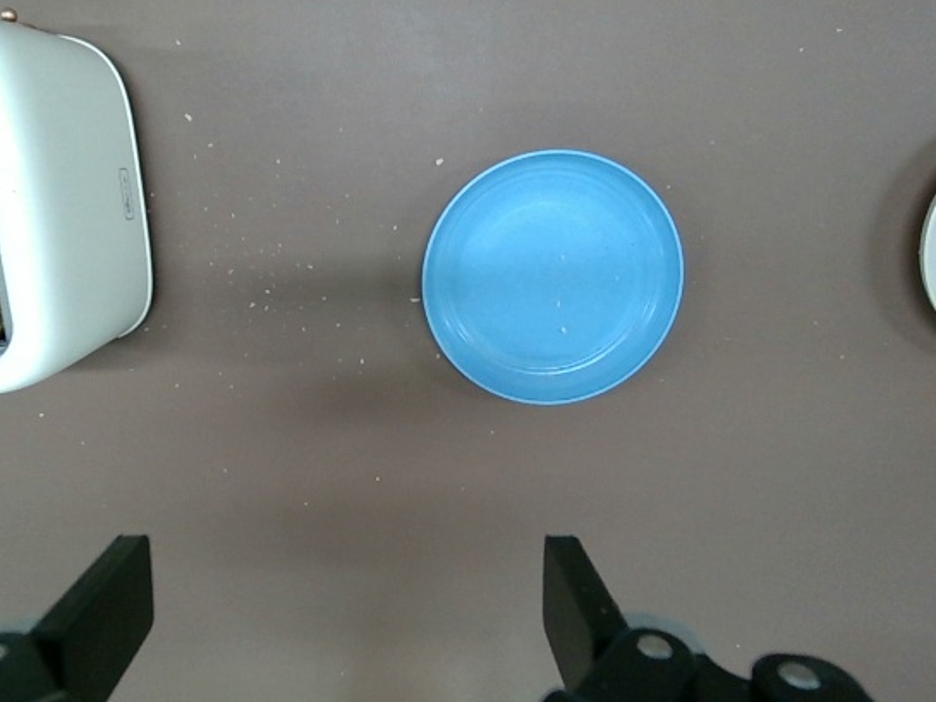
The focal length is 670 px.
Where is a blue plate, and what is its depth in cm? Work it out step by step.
Position in the image: (552, 282)
Endpoints: (423, 278), (682, 278)
Size in pixels = 682 - 423 = 259 px
True size ≈ 19.8 cm
Distance = focal length · true size / size in pixels = 670 · 19.8 / 259 = 51.2 cm
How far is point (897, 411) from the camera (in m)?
0.546
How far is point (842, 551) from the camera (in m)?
0.577
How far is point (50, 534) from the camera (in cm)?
60.0
